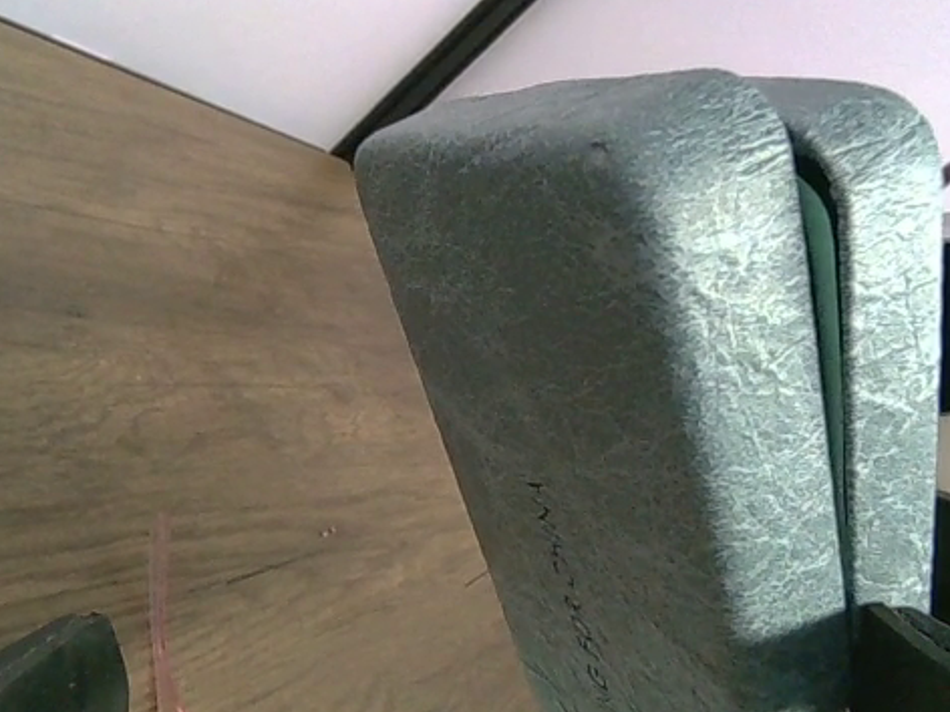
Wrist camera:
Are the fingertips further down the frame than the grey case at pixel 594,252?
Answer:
yes
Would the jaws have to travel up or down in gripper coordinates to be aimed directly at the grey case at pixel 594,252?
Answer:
up
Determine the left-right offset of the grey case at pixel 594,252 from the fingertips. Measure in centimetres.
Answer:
right: 1.1 cm
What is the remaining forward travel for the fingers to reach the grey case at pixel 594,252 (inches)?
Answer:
0.3 in
